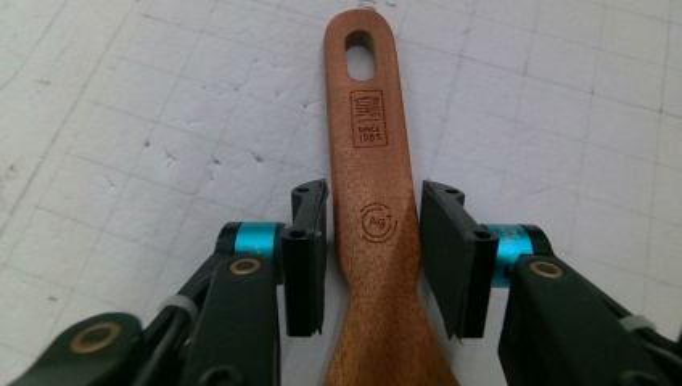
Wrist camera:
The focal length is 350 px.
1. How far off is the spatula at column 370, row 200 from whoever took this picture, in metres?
Somewhere near 0.096 m.
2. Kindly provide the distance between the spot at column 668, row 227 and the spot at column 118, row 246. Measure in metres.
That's roughly 0.176 m.
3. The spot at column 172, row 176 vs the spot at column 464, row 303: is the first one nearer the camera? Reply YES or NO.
NO
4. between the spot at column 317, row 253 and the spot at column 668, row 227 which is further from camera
Looks like the spot at column 668, row 227.
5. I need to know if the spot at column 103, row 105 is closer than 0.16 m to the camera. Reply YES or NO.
YES
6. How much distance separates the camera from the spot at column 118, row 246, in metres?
0.110 m, roughly.
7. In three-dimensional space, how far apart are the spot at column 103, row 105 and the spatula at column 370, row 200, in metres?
Looks like 0.102 m.
